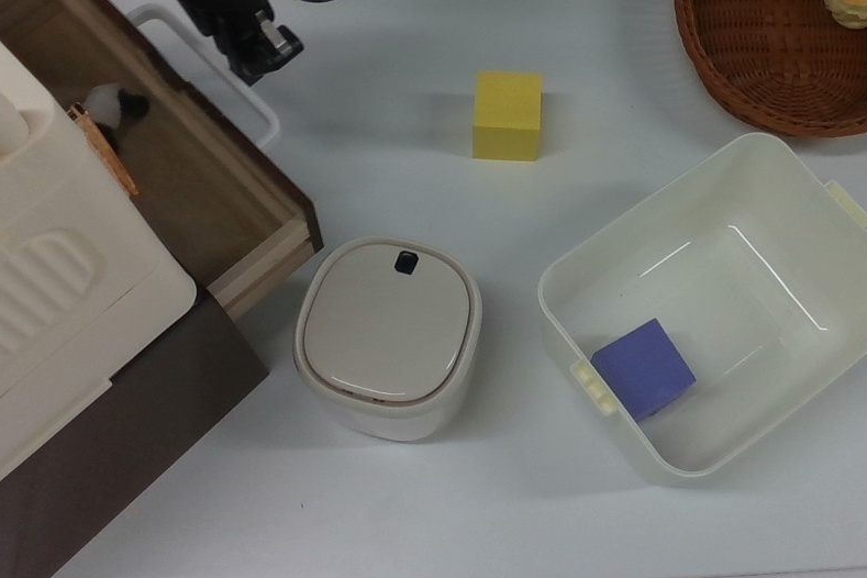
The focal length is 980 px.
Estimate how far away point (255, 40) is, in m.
0.75
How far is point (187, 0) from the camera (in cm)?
65.9
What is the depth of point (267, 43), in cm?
70.5
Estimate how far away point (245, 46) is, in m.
0.73
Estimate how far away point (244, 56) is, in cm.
74.5
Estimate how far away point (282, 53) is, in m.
0.70
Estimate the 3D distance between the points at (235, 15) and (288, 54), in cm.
4.5
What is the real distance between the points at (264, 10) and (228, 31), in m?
0.03
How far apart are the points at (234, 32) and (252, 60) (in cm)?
2.9
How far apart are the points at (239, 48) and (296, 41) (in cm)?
5.4
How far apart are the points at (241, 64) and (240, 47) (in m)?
0.02
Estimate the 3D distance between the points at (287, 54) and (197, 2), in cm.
7.3
